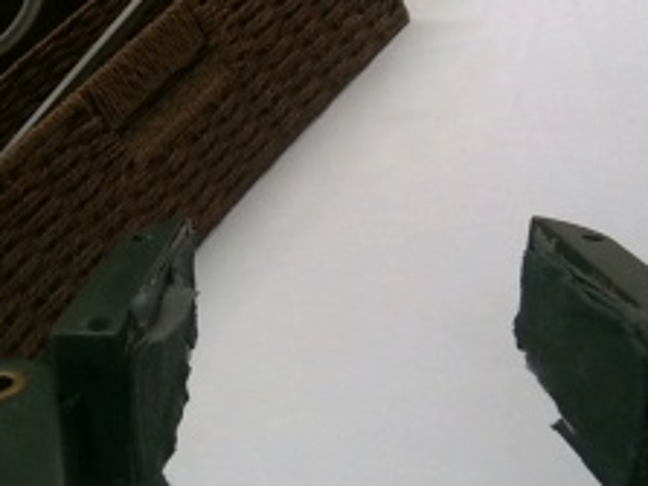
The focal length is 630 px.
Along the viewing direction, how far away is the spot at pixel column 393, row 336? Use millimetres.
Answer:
266 millimetres
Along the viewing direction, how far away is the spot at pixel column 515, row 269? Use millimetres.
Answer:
257 millimetres
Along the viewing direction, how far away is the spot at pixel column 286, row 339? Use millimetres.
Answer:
299 millimetres
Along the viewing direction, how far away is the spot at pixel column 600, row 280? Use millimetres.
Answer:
86 millimetres
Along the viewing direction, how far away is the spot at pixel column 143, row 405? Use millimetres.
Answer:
76 millimetres
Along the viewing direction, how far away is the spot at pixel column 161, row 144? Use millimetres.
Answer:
364 millimetres
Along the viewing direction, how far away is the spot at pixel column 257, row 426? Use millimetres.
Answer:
272 millimetres
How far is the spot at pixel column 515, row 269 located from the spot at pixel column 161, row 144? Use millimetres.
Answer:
214 millimetres
